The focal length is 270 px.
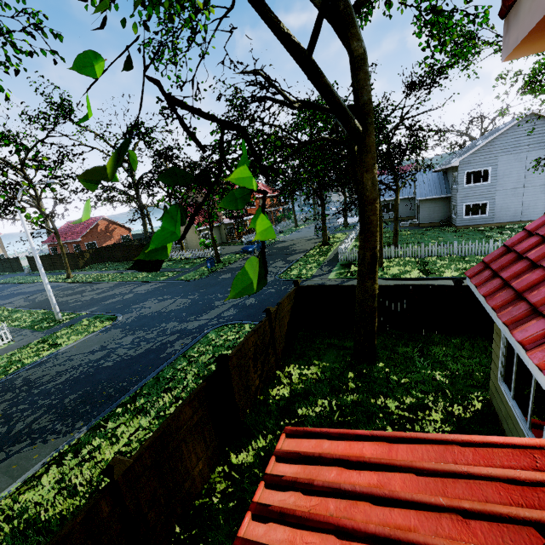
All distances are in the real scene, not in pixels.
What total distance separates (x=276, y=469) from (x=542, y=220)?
6.43 meters

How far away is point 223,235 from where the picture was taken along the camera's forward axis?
41.2 metres

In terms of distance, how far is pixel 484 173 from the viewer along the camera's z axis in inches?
994

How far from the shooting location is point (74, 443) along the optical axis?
7668 millimetres

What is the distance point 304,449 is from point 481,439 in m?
1.26

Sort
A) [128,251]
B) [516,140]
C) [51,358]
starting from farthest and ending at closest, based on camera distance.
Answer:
[128,251] > [516,140] > [51,358]

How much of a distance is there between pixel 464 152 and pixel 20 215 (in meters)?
38.3

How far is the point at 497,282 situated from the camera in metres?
4.81

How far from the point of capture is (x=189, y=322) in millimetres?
14812

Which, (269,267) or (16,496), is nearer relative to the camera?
(16,496)

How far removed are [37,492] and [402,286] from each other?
11.5 meters

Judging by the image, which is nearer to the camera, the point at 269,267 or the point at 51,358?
the point at 51,358

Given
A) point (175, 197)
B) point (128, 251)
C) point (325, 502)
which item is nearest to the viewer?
point (325, 502)

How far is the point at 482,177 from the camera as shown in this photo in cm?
2539

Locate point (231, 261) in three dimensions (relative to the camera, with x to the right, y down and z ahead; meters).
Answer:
(-4.34, -1.12, 28.66)

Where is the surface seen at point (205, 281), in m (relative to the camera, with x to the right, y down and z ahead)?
(-5.57, 0.75, 22.72)

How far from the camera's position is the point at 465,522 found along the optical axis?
1.46 m

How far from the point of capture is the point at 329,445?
221 cm

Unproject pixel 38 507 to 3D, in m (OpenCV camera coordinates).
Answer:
(-5.02, 5.03, 5.85)

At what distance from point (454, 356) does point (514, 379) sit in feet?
11.7

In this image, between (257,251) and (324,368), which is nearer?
(324,368)

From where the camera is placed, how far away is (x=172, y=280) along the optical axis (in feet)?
80.6

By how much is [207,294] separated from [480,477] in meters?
18.6
